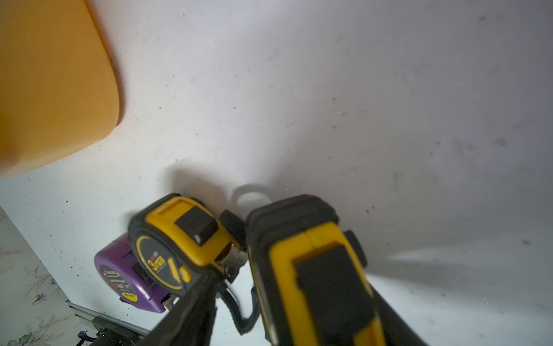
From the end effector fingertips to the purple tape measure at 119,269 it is 14 centimeters.
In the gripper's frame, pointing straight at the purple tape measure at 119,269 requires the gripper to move down.
